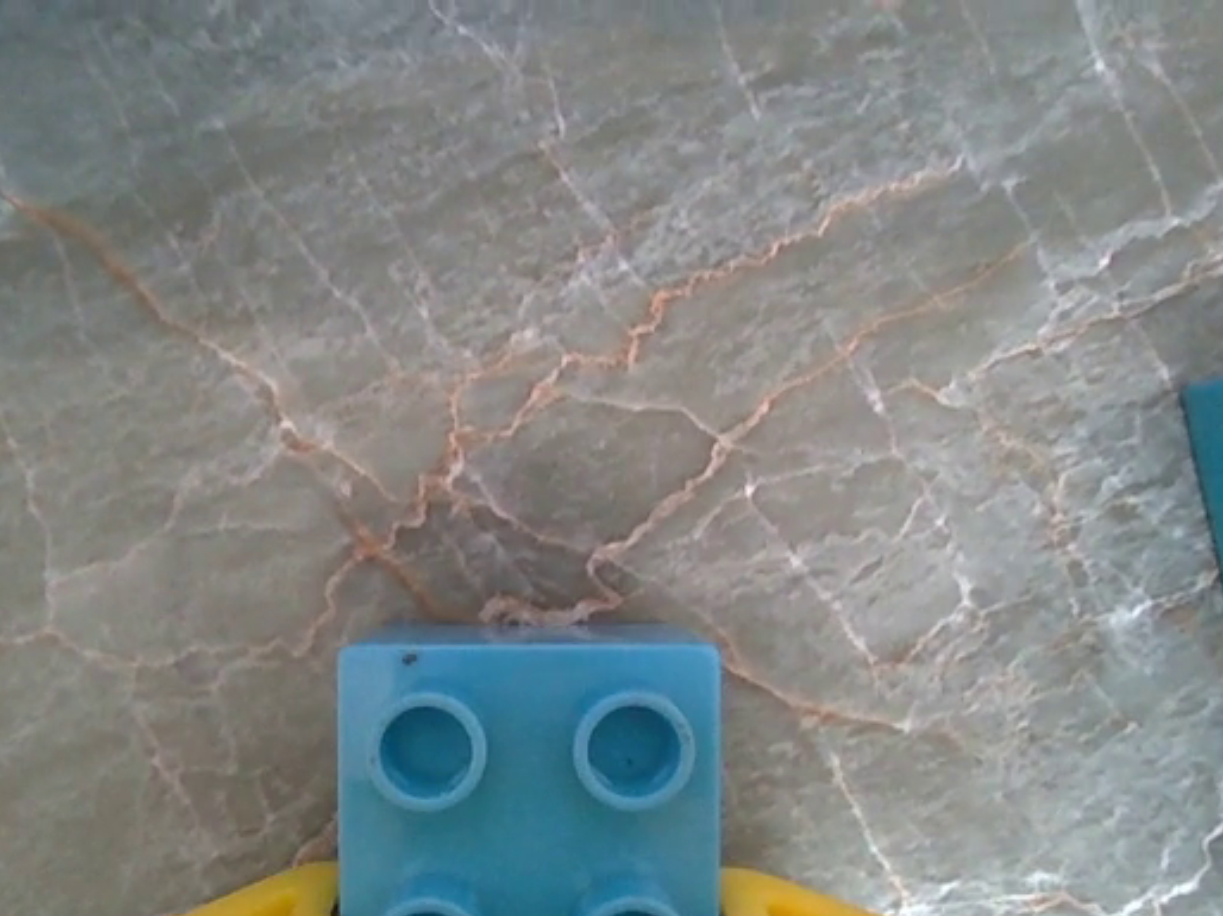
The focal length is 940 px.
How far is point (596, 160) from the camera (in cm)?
9.7
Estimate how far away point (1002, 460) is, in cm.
9.9
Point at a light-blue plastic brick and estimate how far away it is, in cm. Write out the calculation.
Position in the image: (534, 772)
Endpoints: (341, 885), (717, 885)
Size in pixels = 717 - 341 = 376 px
Physical size ≈ 3.2 cm
Distance = focal length * physical size / size in pixels = 940 * 3.2 / 376 = 8.0 cm
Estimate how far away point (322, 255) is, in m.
0.096
